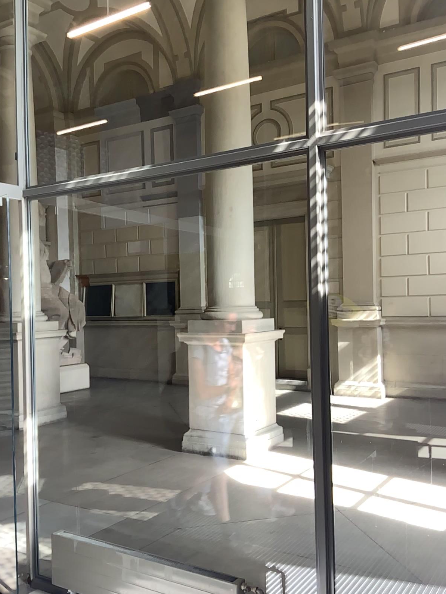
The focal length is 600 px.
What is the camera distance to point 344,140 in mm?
2523

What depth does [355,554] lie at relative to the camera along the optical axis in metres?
3.73

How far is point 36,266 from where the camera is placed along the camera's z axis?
144 inches

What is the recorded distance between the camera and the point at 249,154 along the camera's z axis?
9.01 ft

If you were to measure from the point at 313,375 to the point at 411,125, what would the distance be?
108 centimetres

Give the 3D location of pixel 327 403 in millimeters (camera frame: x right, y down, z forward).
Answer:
(445, 452, 2533)

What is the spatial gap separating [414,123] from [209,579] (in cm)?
220

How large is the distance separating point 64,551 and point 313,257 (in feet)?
7.02

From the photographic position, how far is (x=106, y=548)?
308 centimetres

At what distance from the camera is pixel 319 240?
8.16ft

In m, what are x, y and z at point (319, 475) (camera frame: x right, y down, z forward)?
(0.41, 0.77, 2.56)

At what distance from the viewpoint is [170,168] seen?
2978mm

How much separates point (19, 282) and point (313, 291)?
1960 millimetres

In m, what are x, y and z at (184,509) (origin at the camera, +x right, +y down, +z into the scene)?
(-0.30, 1.67, 4.70)

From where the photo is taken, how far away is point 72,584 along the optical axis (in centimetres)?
327

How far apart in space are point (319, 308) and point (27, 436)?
2057 mm

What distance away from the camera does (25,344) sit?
3566 mm
